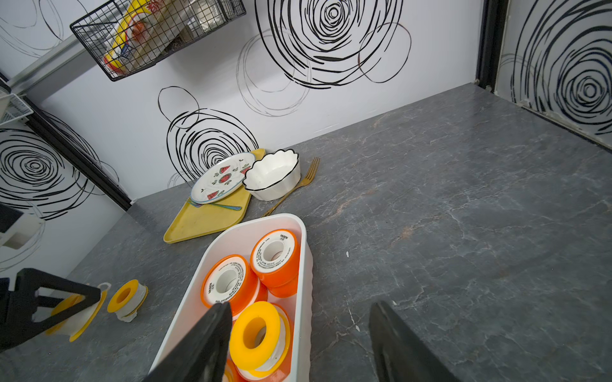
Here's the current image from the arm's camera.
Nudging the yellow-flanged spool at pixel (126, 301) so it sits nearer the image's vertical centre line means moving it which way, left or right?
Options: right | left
right
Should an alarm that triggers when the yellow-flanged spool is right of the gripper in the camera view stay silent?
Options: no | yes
yes
